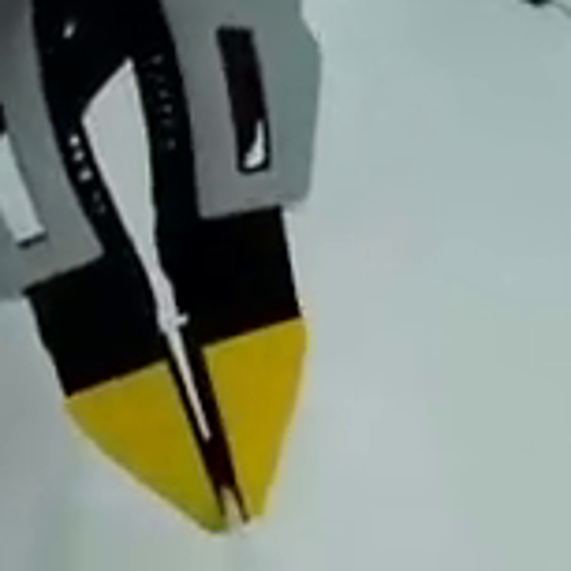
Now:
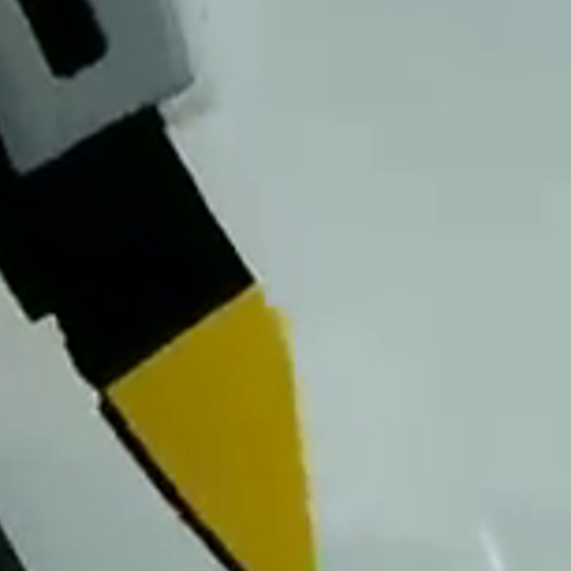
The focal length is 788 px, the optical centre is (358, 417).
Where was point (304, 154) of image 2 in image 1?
[378, 206]
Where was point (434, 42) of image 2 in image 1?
[511, 110]
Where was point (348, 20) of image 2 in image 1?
[430, 76]
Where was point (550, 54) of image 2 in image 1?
out of view
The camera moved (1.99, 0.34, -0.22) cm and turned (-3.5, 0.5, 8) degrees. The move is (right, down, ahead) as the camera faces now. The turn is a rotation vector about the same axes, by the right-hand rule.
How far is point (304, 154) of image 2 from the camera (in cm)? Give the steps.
In image 1: (378, 206)
Lens distortion: too large to triangulate
Estimated depth: about 42.3 cm
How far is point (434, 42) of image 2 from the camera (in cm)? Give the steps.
In image 1: (511, 110)
Lens distortion: too large to triangulate
Estimated depth: about 60.3 cm
